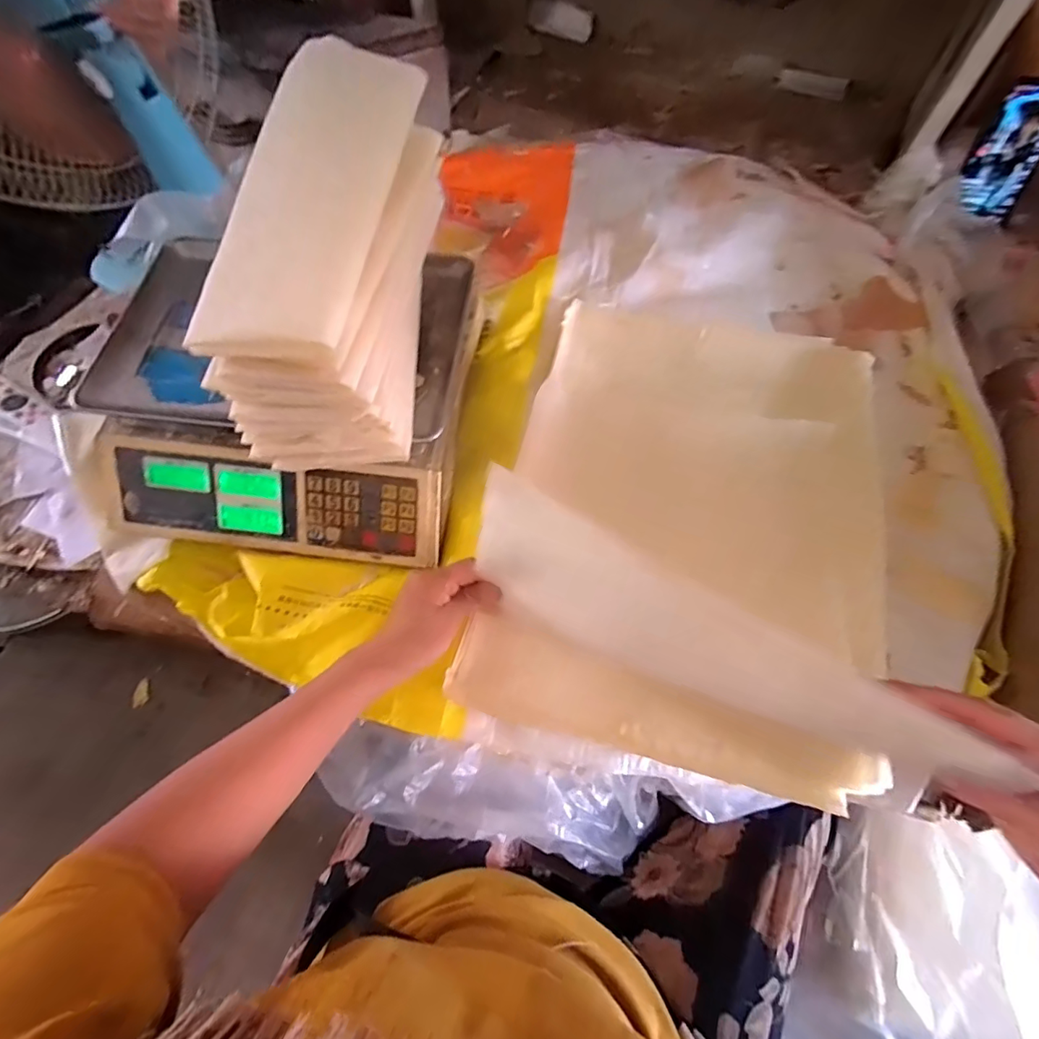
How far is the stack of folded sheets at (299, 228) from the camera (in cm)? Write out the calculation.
Edges: (342, 39), (288, 471)
True size ≈ 34.3 cm
Size in the image = √((342 − 288)² + (471 − 39)²) = 435 px
Focal length ≈ 490 px
Distance from the camera = focal length × true size / size in the image = 490 × 34.3 / 435 = 38.6 cm
